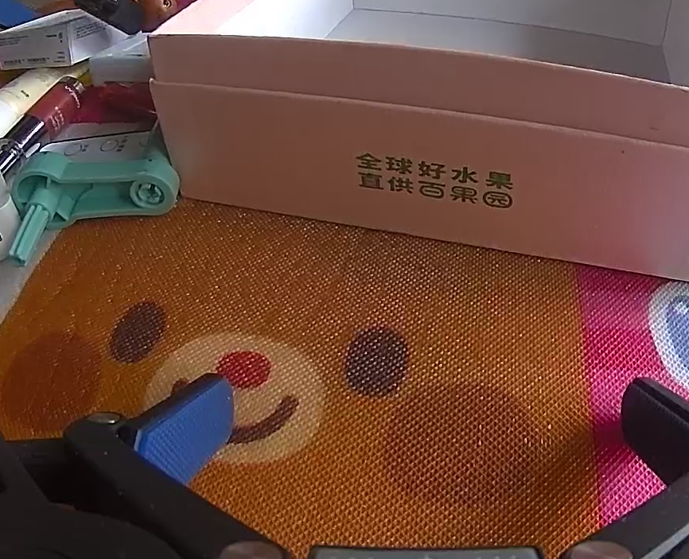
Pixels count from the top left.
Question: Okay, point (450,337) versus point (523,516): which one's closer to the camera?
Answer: Point (523,516)

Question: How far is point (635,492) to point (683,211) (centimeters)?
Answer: About 8.3 cm

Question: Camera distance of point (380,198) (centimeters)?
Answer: About 18.9 cm

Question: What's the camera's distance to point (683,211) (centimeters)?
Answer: About 15.4 cm

